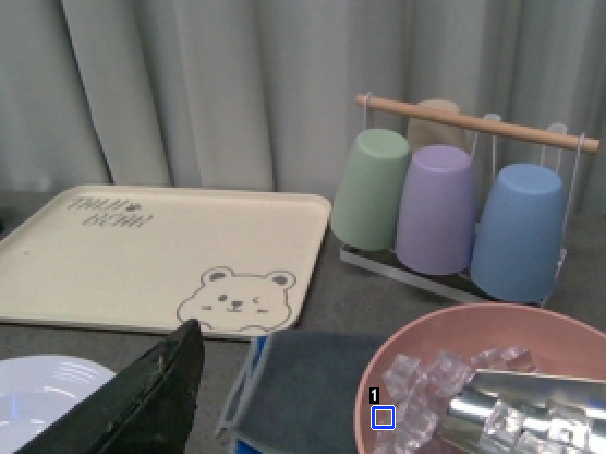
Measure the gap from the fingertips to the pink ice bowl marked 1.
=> approximately 10 in
